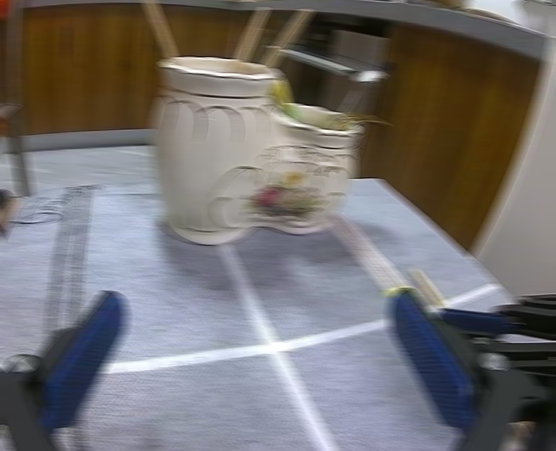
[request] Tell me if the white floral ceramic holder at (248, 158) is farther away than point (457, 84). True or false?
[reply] false
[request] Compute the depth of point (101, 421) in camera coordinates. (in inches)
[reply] 4.7 inches
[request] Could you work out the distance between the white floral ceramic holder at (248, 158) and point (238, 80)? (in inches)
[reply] 2.1 inches
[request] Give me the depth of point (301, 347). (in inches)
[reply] 7.5 inches
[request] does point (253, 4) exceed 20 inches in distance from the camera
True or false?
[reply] true
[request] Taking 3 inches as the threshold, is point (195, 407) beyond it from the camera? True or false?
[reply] true
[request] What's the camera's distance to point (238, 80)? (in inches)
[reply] 7.3 inches
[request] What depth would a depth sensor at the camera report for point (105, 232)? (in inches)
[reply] 9.3 inches
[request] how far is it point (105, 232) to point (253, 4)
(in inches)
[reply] 52.6 inches
